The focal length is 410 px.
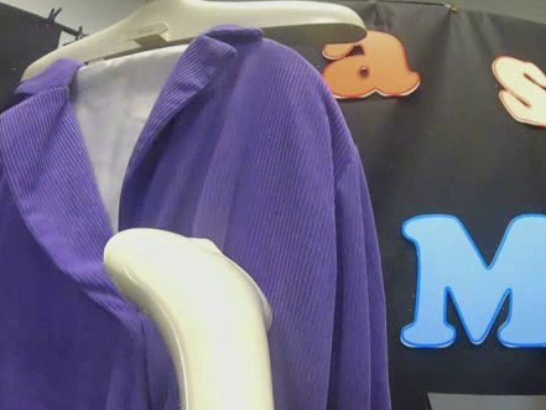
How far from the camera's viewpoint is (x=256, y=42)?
0.313m

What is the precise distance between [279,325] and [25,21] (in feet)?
4.447

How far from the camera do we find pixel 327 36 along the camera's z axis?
34.5 centimetres

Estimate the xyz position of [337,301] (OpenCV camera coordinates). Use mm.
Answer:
(44, 73, 262)

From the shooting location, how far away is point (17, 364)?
273mm

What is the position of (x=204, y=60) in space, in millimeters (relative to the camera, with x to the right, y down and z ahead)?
(-48, -131, 293)

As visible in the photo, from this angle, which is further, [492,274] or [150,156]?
[492,274]

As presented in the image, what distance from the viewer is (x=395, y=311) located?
77.2 cm

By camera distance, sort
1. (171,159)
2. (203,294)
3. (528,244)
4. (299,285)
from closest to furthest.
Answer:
1. (203,294)
2. (299,285)
3. (171,159)
4. (528,244)

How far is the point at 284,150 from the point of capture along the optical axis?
280 mm

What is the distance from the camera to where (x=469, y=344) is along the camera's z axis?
71.1 centimetres

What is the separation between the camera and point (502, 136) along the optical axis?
81.7 centimetres

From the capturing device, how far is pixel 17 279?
11.27 inches

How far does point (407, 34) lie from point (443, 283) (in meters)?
0.725

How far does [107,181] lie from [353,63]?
2.695ft

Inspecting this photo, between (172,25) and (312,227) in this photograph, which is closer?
(312,227)

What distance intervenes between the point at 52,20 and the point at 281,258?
141.3 centimetres

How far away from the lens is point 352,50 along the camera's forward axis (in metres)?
0.966

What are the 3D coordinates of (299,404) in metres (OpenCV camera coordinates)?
(0.020, 0.147, 0.234)

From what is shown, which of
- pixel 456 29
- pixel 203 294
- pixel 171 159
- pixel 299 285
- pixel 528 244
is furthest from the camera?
pixel 456 29

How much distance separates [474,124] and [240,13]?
27.31 inches

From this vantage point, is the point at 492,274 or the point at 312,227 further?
the point at 492,274

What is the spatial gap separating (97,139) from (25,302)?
0.172 m
